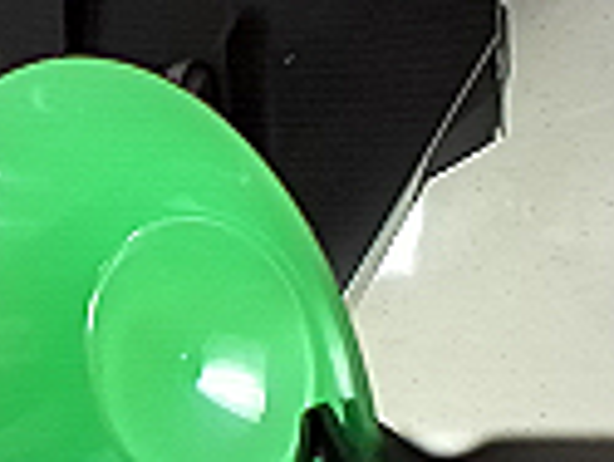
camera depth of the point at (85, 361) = 7.2 in
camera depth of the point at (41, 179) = 6.2 in
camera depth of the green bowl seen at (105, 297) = 7.1 in
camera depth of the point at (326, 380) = 4.7 in
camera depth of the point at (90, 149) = 6.0 in
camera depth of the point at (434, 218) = 28.0 in
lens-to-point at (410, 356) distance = 29.9 in
